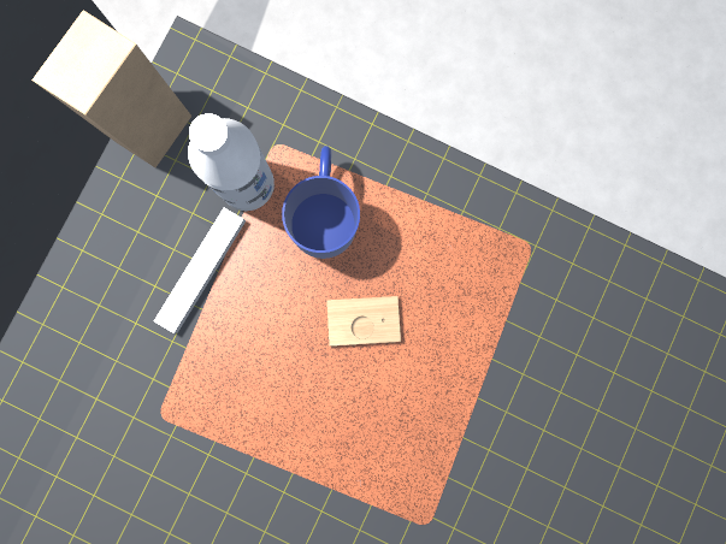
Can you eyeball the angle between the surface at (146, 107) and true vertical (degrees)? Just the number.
0
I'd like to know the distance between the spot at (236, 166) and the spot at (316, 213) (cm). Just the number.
15.0
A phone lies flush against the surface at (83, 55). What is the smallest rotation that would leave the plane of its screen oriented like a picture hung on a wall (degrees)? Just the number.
90
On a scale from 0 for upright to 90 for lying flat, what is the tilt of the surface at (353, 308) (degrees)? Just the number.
90
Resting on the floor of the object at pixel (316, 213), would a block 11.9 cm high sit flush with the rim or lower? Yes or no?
no
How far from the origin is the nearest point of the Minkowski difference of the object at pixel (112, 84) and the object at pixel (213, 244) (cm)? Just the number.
9.1
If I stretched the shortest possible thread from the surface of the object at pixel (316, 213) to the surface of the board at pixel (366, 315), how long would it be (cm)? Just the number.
4.5
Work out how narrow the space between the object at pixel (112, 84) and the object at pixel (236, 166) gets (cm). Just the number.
6.3
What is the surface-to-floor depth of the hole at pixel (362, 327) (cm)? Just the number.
0.5
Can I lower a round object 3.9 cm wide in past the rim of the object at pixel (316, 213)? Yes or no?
yes
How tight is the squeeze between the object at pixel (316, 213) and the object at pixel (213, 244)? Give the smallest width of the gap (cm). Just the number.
4.8
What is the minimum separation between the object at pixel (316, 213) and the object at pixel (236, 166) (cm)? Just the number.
2.9
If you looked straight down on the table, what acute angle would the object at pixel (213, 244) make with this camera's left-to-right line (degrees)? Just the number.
60
